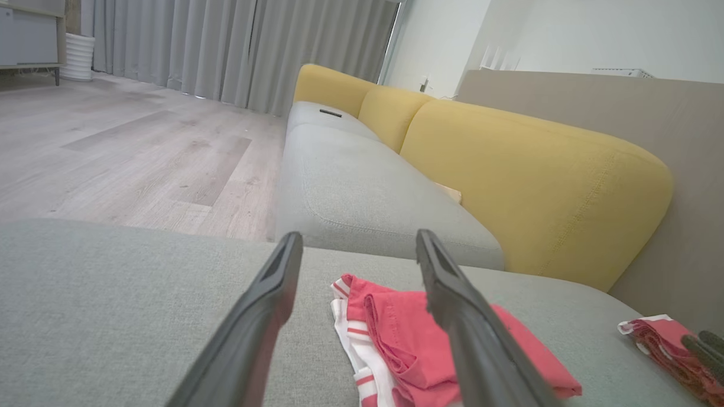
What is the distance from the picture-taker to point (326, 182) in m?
0.743

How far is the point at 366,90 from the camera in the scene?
8.931 feet

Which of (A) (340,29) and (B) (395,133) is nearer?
(B) (395,133)

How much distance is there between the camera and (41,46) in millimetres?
1807

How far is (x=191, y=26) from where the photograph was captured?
2.967m

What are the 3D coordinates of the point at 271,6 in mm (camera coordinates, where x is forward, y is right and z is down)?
(3064, -956, -2092)

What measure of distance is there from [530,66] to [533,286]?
5.270 feet

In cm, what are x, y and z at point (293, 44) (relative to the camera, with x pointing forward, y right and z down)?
(325.6, -76.6, -177.9)

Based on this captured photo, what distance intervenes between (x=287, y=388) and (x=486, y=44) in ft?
6.745

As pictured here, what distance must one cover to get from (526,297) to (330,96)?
2624 mm

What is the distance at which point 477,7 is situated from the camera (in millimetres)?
1782

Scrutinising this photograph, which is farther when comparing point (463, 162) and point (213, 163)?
point (213, 163)

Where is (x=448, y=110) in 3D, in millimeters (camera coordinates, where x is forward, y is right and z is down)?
(1343, 395, -425)

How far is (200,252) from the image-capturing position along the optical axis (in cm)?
33.3

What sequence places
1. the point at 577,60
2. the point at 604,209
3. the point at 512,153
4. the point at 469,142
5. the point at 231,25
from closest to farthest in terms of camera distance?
the point at 604,209
the point at 512,153
the point at 469,142
the point at 577,60
the point at 231,25

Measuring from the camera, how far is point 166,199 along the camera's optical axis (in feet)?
3.578

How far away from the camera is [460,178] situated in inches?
42.81

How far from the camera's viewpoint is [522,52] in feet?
5.683

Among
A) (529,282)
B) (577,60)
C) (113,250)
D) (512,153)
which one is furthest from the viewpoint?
(577,60)

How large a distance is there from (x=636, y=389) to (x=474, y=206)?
700mm

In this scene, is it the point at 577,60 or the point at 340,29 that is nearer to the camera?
the point at 577,60

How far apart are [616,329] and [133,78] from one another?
4176 millimetres

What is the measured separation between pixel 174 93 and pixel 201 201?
8.250ft
